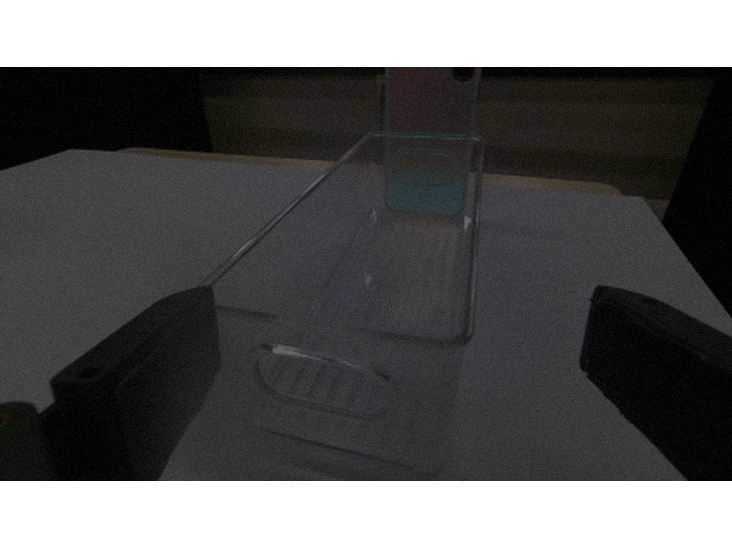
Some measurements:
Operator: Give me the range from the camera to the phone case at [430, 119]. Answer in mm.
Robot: 309 mm
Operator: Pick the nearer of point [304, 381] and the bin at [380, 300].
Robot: point [304, 381]
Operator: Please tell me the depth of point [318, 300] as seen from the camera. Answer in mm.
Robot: 250 mm
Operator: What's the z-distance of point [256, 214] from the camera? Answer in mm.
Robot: 368 mm
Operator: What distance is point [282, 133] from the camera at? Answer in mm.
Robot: 1608 mm
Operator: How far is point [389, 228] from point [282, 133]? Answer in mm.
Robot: 1444 mm
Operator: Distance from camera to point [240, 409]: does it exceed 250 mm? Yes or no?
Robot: no
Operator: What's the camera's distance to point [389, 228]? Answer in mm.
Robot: 333 mm
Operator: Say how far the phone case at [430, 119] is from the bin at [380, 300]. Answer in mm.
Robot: 163 mm
